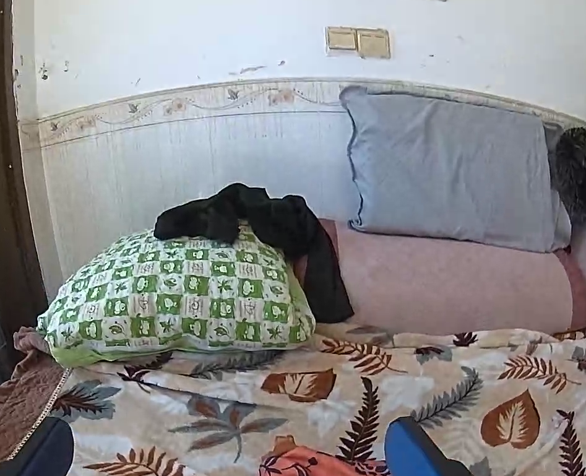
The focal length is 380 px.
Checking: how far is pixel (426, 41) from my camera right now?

approximately 94.1 cm

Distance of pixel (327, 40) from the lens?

approximately 96.0 cm

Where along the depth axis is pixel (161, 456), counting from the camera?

approximately 43.4 cm

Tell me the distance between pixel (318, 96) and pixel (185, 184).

approximately 45.8 cm

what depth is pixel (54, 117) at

approximately 103.2 cm

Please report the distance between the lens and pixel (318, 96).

approximately 99.6 cm

